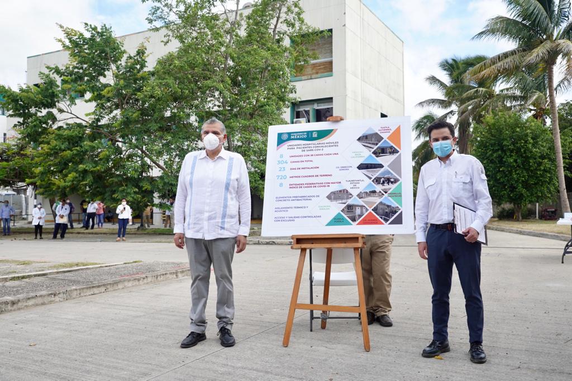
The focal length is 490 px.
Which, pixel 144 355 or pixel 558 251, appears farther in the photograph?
pixel 558 251

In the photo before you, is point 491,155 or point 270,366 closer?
point 270,366

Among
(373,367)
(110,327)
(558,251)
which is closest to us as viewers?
(373,367)

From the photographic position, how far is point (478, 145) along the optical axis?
98.6 feet

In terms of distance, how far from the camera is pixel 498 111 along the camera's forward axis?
3203 cm

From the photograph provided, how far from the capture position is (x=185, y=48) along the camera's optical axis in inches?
826

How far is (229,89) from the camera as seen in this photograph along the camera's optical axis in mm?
21000

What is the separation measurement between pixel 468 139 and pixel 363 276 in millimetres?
32564

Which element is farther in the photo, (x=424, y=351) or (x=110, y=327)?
(x=110, y=327)

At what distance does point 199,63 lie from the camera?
2059 centimetres

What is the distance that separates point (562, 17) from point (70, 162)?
24.4 meters

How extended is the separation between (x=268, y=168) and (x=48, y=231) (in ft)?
86.8

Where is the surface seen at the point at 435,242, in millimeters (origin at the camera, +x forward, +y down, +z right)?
(4270, 455, 1306)

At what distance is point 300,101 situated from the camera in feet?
98.9

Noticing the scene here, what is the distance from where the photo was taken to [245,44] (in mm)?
21719

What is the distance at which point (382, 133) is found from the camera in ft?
15.8

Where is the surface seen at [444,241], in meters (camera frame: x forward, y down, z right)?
(4.21, 0.43, 1.36)

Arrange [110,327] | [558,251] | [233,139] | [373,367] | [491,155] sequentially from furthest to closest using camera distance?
[491,155]
[233,139]
[558,251]
[110,327]
[373,367]

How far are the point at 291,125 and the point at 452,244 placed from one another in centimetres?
198

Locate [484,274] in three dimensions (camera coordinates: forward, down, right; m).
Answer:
(9.01, 1.53, 3.65)

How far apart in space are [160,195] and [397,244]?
11.8 metres

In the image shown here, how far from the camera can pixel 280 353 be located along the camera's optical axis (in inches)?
169

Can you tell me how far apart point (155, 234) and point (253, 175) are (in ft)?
20.6
